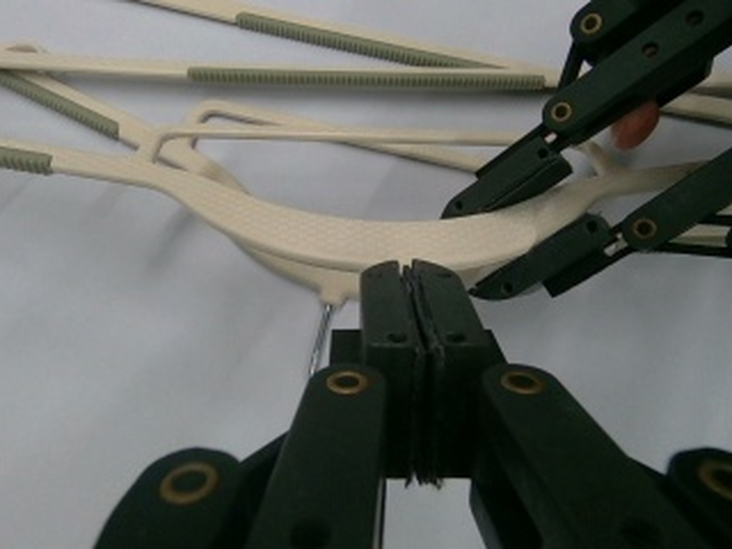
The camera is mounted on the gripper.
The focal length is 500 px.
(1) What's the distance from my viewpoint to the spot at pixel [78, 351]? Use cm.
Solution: 16.7 cm
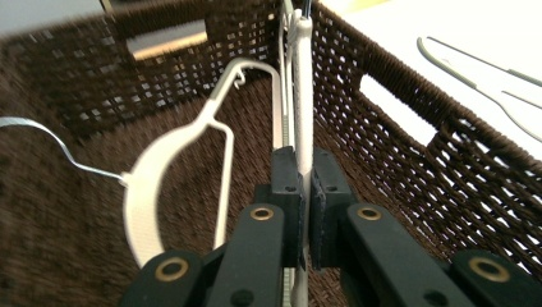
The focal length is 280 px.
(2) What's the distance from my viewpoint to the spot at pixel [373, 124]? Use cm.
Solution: 25.1 cm
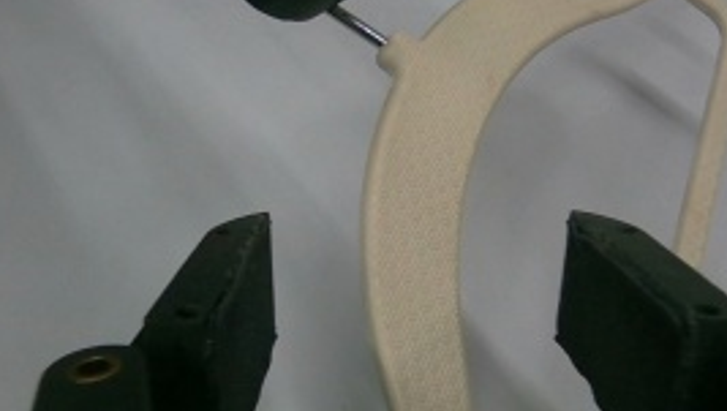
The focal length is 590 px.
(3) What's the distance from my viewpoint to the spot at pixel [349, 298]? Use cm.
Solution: 14.3 cm
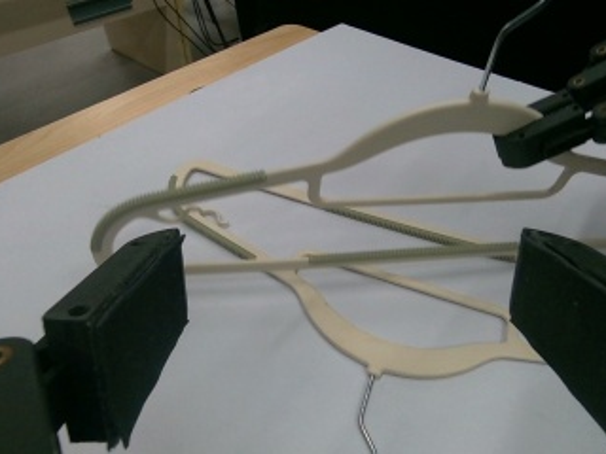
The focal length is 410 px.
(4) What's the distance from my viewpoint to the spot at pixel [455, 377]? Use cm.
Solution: 24.0 cm
